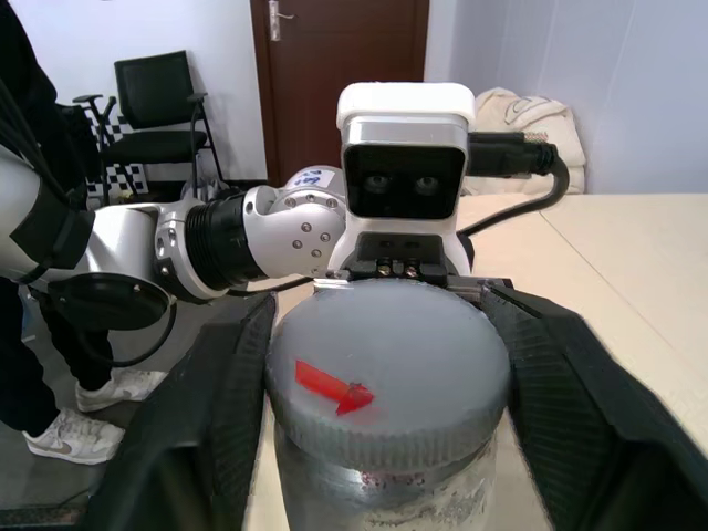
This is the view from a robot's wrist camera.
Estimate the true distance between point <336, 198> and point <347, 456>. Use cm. 19 cm.
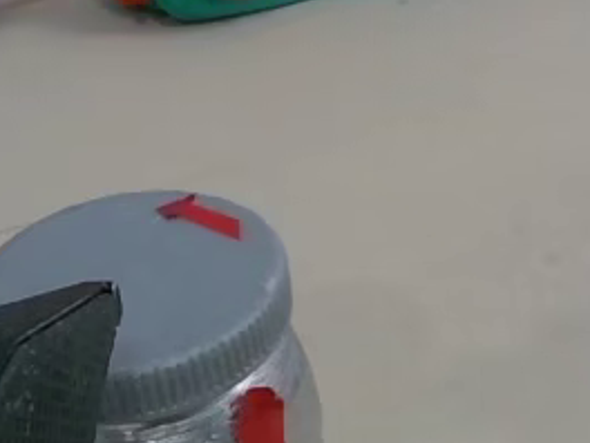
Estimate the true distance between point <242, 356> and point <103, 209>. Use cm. 4 cm.
